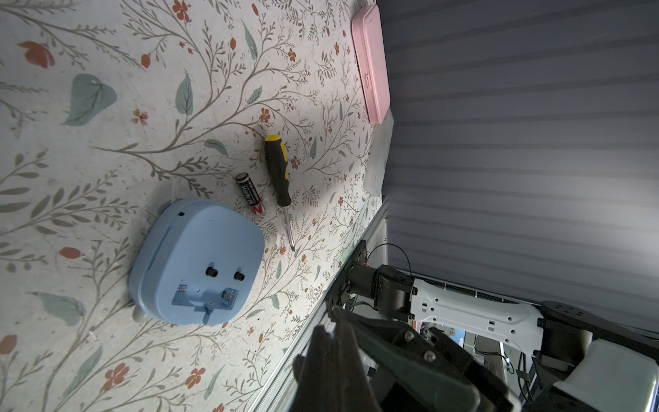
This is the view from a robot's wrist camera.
[request] how far between the alarm at pixel (199, 260) and the battery at pixel (250, 194)
Tell me briefly.
[reply] 88 millimeters
[request] Tell me the width of the alarm in the real world. Answer in a sentence.
[reply] It measures about 92 millimeters.
[request] Which has the larger distance to the camera, the alarm or the screwdriver? Answer in a sentence.
[reply] The screwdriver is farther.
[request] Find the depth of the battery. Tell me briefly.
[reply] 243 millimeters, roughly.
